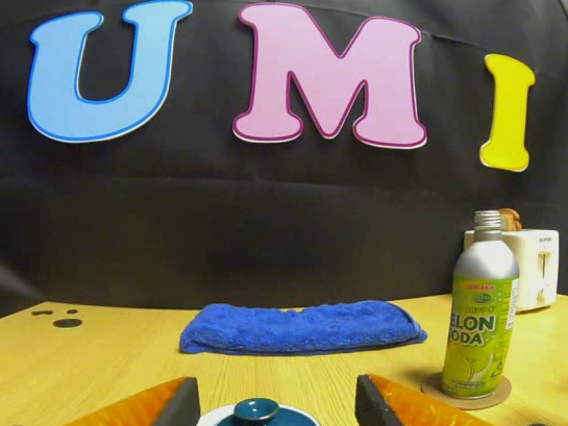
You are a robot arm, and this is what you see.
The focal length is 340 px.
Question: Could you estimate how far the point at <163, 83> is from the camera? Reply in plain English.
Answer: The distance between the lens and the point at <163, 83> is 50.7 cm.

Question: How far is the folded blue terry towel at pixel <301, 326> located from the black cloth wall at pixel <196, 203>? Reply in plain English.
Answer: distance from the folded blue terry towel at pixel <301, 326> to the black cloth wall at pixel <196, 203> is roughly 28.1 cm

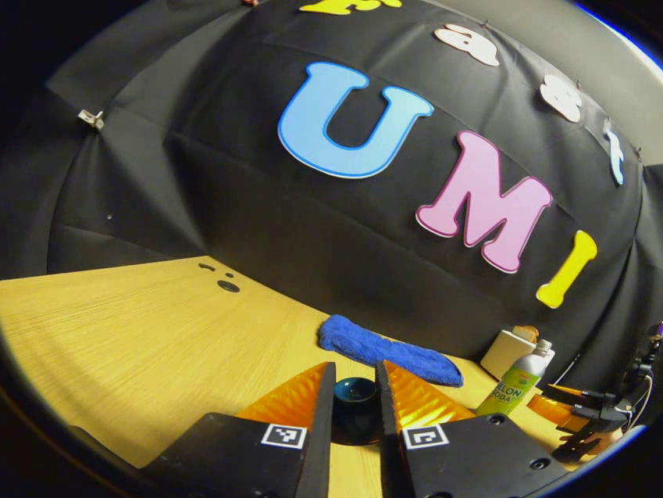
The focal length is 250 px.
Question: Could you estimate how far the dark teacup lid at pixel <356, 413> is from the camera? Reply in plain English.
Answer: The distance between the lens and the dark teacup lid at pixel <356, 413> is 9.8 cm.

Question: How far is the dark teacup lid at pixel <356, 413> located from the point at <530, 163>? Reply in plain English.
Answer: distance from the dark teacup lid at pixel <356, 413> to the point at <530, 163> is roughly 77.7 cm

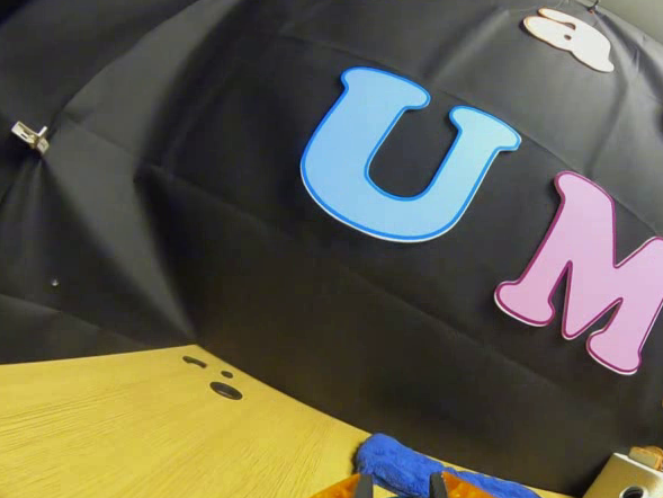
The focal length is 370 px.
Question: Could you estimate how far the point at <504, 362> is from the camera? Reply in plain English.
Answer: The distance between the lens and the point at <504, 362> is 50.8 cm.

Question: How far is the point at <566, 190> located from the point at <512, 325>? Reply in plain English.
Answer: distance from the point at <566, 190> to the point at <512, 325> is roughly 29.5 cm

